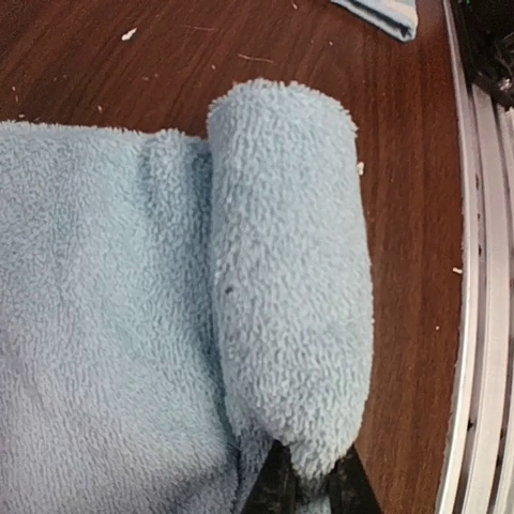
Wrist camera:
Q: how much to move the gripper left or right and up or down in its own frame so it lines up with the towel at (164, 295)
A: 4.0 cm to the left; 4.2 cm up
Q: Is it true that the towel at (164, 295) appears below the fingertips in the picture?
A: no
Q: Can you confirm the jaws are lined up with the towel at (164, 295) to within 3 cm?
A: no
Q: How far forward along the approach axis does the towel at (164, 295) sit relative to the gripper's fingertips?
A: around 1.7 cm
